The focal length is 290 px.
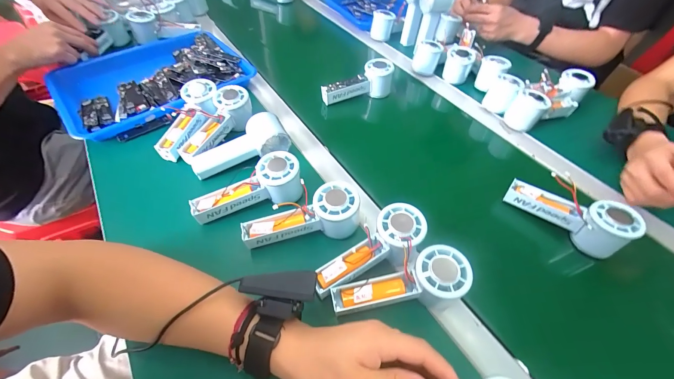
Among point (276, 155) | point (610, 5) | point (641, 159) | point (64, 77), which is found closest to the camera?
point (276, 155)

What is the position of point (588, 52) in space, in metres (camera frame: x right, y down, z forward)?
(0.668, -0.363, 0.773)

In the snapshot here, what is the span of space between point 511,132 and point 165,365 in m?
0.646

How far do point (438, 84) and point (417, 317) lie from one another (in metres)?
0.535

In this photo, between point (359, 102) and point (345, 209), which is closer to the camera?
point (345, 209)

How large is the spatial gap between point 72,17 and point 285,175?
0.622 m

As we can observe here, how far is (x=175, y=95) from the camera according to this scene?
1.795 ft

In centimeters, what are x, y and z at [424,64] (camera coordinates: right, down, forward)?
(20.3, -29.0, 67.5)

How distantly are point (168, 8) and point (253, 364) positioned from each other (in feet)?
2.679

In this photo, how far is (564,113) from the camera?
574 mm

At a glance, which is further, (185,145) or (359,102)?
(359,102)

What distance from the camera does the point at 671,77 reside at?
0.567 m

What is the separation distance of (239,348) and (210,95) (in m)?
0.399

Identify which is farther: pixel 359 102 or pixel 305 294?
pixel 359 102

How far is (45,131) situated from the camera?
72.8 centimetres

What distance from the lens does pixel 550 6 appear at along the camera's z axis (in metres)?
0.926

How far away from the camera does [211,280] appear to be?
30.5 cm

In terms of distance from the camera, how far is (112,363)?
40.9 centimetres

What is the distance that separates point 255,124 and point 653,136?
646mm

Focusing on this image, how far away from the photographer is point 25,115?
713 mm

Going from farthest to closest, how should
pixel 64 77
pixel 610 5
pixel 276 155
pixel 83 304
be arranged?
pixel 610 5 > pixel 64 77 > pixel 276 155 > pixel 83 304

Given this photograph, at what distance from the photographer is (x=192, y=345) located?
0.917ft

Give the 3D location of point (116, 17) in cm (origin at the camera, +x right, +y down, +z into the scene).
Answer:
(-50.2, -39.3, 66.2)
